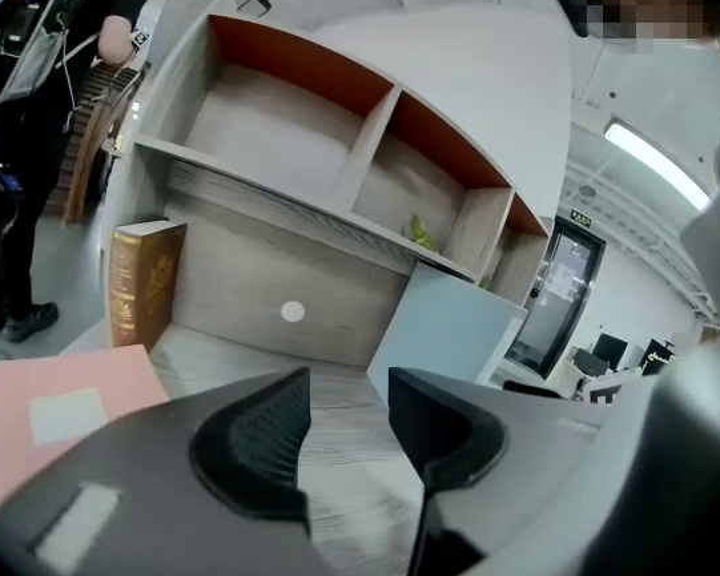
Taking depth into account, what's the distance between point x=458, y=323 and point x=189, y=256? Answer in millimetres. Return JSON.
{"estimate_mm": 510}
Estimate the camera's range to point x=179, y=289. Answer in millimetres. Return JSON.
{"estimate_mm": 316}
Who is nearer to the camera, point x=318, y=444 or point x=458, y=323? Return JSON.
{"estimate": "point x=318, y=444"}
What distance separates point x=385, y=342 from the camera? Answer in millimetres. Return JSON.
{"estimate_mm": 496}
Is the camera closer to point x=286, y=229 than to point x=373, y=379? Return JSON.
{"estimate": true}
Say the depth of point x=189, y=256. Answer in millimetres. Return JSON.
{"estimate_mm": 305}
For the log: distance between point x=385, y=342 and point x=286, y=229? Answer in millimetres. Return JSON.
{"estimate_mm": 349}
